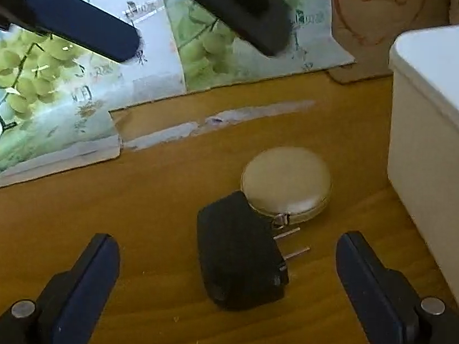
Input: If you convert top-origin pixel y to y-up coordinates using y' = height - y, which has the smaller y', the black plug adapter @ (240, 261) or the round beige compact @ (286, 183)?
Output: the black plug adapter
Input: If you spun the picture half a turn, which of the round beige compact @ (286, 183) or the black plug adapter @ (240, 261) would sit higher in the frame?
Output: the black plug adapter
